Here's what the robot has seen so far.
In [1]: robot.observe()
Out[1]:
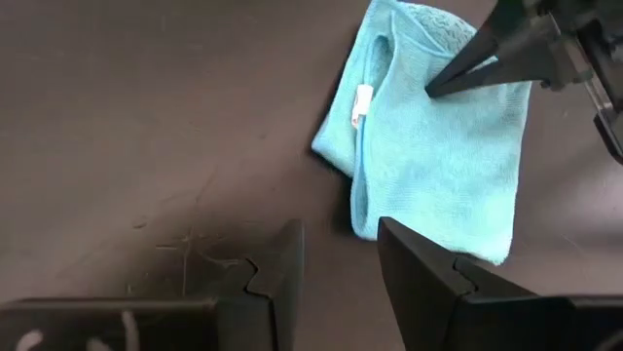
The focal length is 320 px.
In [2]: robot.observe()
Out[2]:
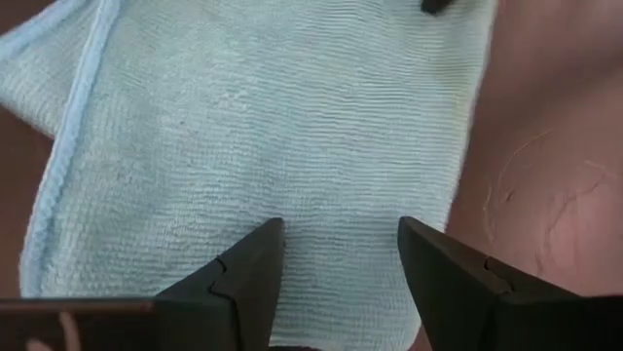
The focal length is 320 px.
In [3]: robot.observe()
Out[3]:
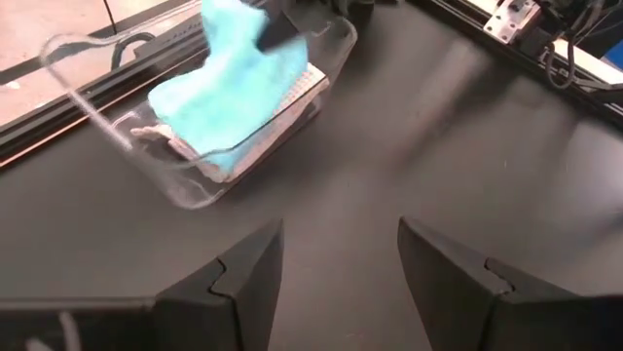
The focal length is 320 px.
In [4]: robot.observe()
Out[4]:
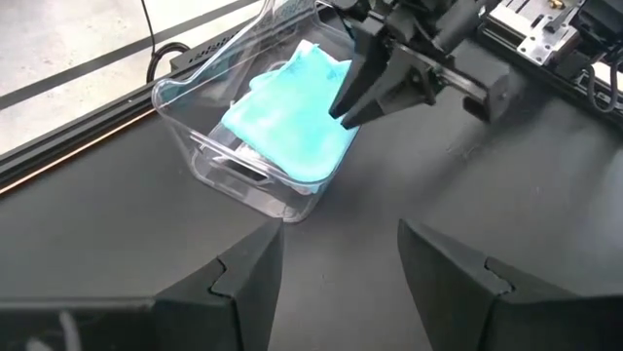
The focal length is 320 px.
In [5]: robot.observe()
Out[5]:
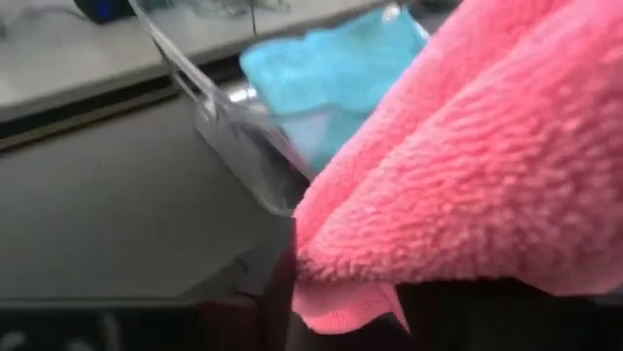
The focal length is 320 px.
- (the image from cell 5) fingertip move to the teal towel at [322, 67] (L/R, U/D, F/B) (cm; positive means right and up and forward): -0.5, 5.3, 18.3
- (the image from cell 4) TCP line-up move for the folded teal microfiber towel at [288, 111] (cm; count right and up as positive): -4.0, 0.5
